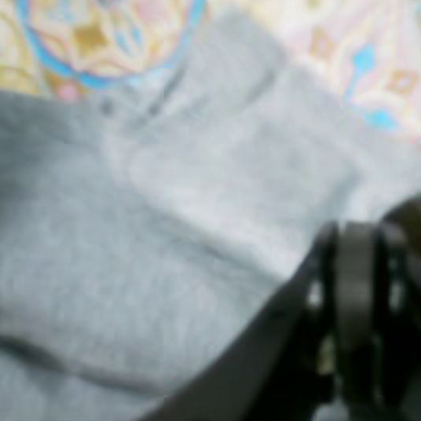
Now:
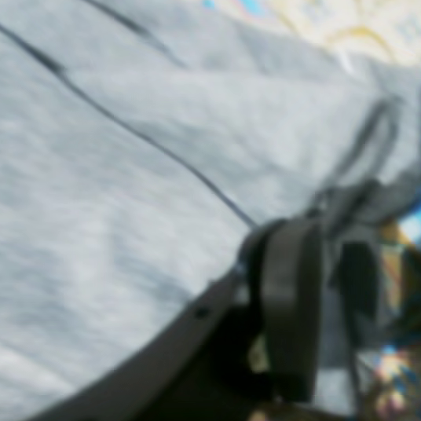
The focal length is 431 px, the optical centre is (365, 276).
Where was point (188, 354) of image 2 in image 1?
on the gripper
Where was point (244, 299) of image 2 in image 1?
on the gripper
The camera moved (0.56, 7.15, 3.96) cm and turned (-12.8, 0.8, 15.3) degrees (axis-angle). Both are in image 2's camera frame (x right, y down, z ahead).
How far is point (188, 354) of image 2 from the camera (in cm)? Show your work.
Same point in image 1: it moves with the camera, so can't triangulate
Estimated depth ≈ 7.2 cm
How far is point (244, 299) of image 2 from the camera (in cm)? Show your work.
Same point in image 1: it moves with the camera, so can't triangulate
Estimated depth ≈ 8.9 cm
